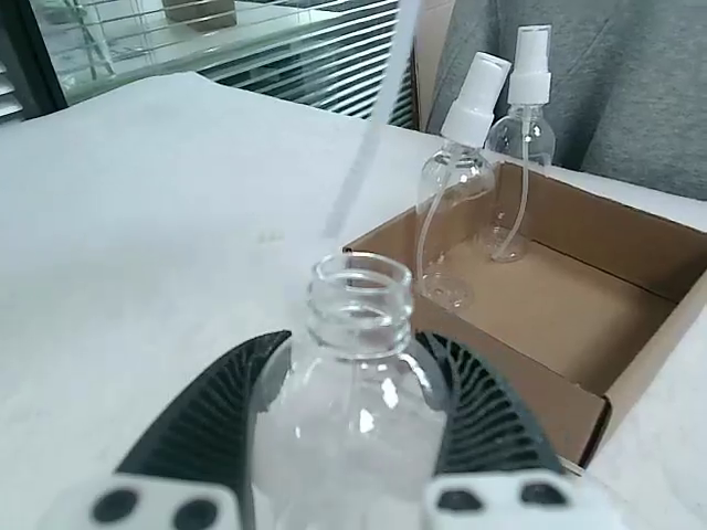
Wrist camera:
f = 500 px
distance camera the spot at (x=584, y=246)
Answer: 363 mm
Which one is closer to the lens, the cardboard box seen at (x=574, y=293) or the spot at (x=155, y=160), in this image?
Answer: The cardboard box seen at (x=574, y=293)
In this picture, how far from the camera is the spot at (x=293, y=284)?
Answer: 363 mm
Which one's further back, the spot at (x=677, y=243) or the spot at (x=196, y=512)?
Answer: The spot at (x=677, y=243)
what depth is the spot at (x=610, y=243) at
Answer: 349 mm
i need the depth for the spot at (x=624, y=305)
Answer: 334 mm
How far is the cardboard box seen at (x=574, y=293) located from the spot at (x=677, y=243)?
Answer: 68 mm
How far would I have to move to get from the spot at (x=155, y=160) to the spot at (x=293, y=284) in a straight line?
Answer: 270 mm
